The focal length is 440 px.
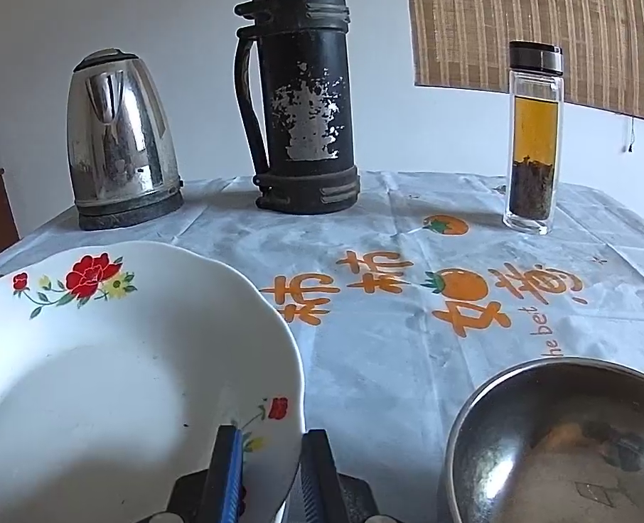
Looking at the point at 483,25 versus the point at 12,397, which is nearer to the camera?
the point at 12,397

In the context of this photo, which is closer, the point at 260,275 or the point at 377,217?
the point at 260,275

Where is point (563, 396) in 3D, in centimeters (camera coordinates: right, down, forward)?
(10.1, 5.1, 15.4)

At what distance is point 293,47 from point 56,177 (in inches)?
79.89

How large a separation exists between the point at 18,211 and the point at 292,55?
232.2 centimetres

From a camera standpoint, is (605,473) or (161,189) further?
(161,189)

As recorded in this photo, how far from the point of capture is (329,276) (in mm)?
371

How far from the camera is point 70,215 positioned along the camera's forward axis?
641 millimetres

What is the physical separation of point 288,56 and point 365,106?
1.36 meters

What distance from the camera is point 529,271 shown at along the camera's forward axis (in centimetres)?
37.9

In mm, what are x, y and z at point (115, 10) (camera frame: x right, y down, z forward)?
(-875, -1194, 1595)

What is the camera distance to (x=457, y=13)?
61.23 inches

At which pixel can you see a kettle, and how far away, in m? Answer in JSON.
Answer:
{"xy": [124, 151], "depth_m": 0.531}

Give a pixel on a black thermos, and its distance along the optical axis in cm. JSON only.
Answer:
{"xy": [301, 87], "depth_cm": 47.7}

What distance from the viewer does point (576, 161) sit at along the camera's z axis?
5.553 feet

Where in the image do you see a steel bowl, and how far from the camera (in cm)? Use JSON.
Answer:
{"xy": [596, 499], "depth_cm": 13.0}

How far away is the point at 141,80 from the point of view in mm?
526

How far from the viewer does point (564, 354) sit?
0.26 metres

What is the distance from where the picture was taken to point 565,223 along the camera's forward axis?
20.12 inches

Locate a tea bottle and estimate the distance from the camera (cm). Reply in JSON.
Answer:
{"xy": [532, 137], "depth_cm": 44.7}

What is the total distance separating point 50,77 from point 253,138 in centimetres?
188.1
